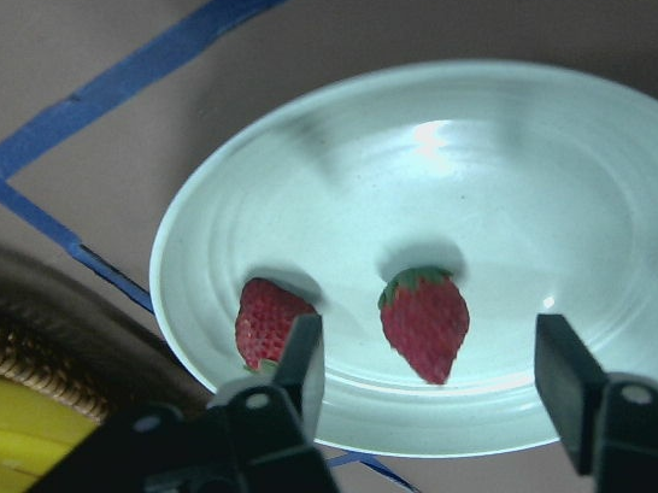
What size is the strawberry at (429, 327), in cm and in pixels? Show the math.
Physical span: about 3.7 cm
Edges: (401, 272), (450, 366)
Apparent span = sqrt((450 - 401)^2 + (366 - 272)^2) = 106 px
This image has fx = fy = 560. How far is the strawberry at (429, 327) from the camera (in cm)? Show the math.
Distance from the camera = focal length * physical span / apparent span = 560 * 3.7 / 106 = 19.5 cm
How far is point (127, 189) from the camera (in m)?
0.18
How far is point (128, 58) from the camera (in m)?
0.15
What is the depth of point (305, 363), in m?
0.12
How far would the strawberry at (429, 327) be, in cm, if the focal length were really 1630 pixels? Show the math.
Distance from the camera = focal length * physical span / apparent span = 1630 * 3.7 / 106 = 56.9 cm
